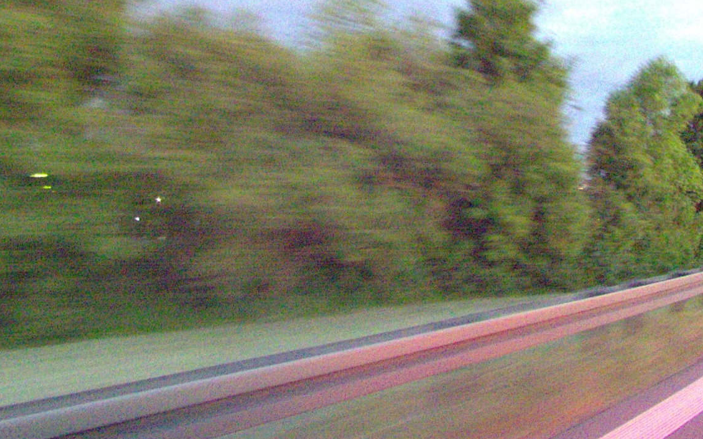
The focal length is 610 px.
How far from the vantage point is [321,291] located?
590 inches

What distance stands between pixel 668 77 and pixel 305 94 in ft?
55.3

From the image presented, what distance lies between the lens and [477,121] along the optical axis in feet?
46.8

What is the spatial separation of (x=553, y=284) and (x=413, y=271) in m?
6.07

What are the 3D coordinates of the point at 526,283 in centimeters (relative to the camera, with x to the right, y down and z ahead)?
(492, 175, 1771)

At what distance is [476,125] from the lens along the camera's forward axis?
14302 mm

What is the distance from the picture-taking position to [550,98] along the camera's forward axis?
1486 cm

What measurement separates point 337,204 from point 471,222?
5.79 m

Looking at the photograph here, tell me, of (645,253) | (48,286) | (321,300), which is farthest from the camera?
(645,253)

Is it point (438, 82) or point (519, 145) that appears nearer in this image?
point (519, 145)

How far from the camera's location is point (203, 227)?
1209 cm

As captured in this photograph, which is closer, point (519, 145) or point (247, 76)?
point (247, 76)

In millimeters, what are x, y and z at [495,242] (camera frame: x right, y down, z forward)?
(4135, 615, 18014)

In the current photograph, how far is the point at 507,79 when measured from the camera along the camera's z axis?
14.4 metres

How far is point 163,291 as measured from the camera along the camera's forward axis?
14170 millimetres

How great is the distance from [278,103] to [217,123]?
5.05ft

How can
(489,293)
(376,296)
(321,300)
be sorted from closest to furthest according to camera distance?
(321,300)
(376,296)
(489,293)

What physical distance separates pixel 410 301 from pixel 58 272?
8.12 metres

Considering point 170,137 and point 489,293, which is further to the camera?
point 489,293

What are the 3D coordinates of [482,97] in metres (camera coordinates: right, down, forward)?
(3.18, -2.87, 15.12)

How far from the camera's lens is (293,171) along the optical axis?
11238 millimetres

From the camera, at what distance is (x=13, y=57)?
10411 millimetres

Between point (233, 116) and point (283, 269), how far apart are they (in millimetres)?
3395
